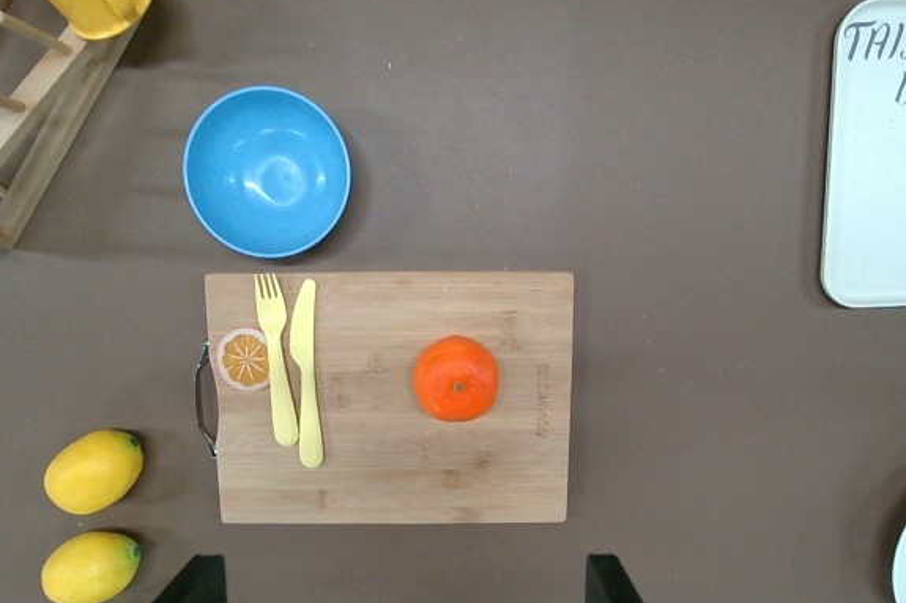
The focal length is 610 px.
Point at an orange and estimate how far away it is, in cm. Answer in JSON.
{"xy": [457, 377], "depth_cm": 49.5}
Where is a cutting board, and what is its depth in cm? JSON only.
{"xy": [397, 465], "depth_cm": 56.9}
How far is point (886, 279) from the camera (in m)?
0.555
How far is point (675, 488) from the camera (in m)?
0.586
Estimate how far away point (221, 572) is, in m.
0.148
